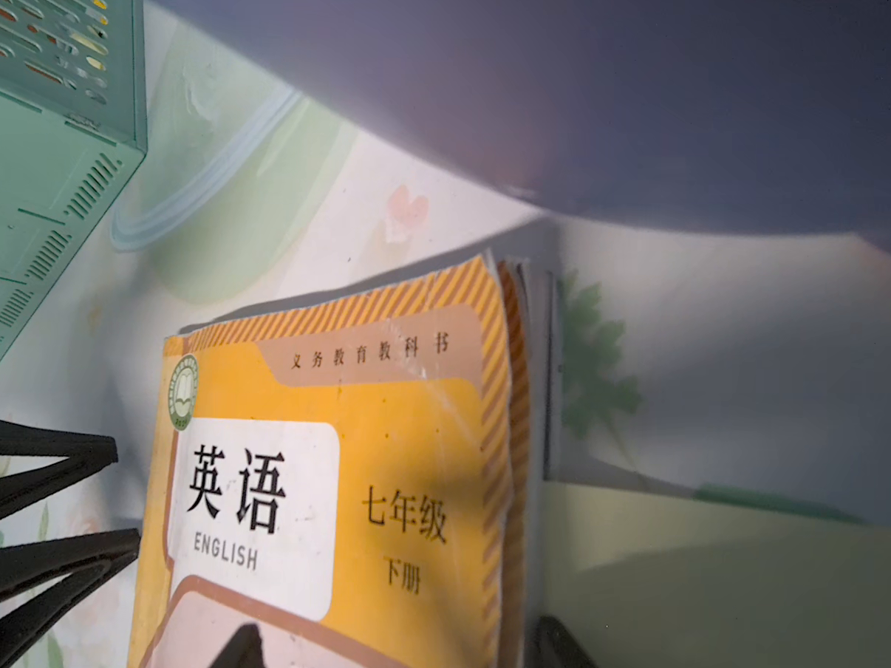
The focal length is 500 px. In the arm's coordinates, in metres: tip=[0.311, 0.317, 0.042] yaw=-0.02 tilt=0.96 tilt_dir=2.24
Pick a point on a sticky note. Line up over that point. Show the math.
Sticky note: pixel (743, 625)
Going straight down, the gripper lands at: (446, 613)
Gap right in the picture ≈ 0.053 m
Gap up in the picture ≈ 0.005 m, ignoring height (the point only appears below the landing spot because of the viewpoint)
Picture right, in the arm's axes = (cos(yaw), sin(yaw)) = (cos(-0.02), sin(-0.02)) = (1.000, -0.020)
Picture up, in the arm's axes = (-sin(yaw), cos(yaw)) = (0.020, 1.000)
Move = gap right × picture right + gap up × picture up = 0.053 × (1.000, -0.020) + 0.005 × (0.020, 1.000) = (0.053, 0.004) m
Goal = tip + move = (0.311, 0.317) + (0.053, 0.004) = (0.364, 0.321) m
Length of the move = √(0.053² + 0.004²) = 0.053 m
Already lined up (within 0.02 m)? 0.053 ≥ 0.02, so no
